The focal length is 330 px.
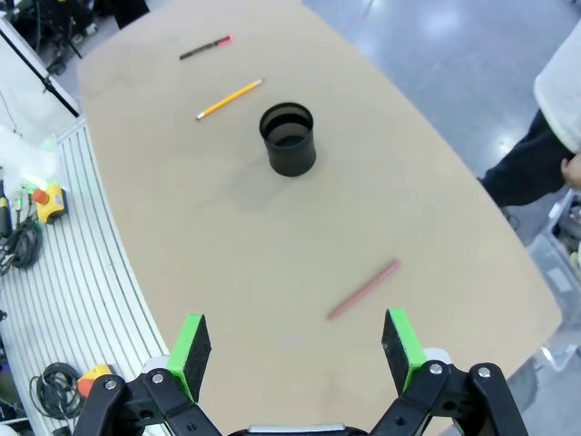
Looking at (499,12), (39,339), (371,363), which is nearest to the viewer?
(371,363)

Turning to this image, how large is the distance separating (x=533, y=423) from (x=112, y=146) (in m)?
2.020

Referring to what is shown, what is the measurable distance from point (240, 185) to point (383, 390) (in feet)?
1.335

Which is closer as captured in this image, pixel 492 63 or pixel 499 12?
pixel 492 63

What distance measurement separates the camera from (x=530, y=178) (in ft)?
2.778

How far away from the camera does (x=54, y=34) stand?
2279 millimetres

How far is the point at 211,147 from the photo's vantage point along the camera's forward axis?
59.3 cm

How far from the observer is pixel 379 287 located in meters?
0.487

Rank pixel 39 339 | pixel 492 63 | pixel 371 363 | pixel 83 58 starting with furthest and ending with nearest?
pixel 492 63 > pixel 83 58 > pixel 39 339 > pixel 371 363

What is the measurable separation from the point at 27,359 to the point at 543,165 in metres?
1.564

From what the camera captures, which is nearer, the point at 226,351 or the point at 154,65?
the point at 226,351

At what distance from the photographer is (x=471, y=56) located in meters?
1.728

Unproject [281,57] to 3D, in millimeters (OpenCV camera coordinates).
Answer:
(-19, -361, 642)

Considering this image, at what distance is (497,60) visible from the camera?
1.705m

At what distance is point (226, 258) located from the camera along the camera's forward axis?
1.730ft

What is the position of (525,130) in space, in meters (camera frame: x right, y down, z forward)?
(1.378, -0.567, 1.534)

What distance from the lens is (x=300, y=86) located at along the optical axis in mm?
613

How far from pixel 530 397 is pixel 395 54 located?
192.3 cm

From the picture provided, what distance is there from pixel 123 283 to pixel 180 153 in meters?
0.328

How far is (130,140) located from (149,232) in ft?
0.728

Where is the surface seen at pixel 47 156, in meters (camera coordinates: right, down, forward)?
(-0.719, -0.207, 0.774)

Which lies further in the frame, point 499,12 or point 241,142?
point 499,12

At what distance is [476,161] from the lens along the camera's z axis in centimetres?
151.2
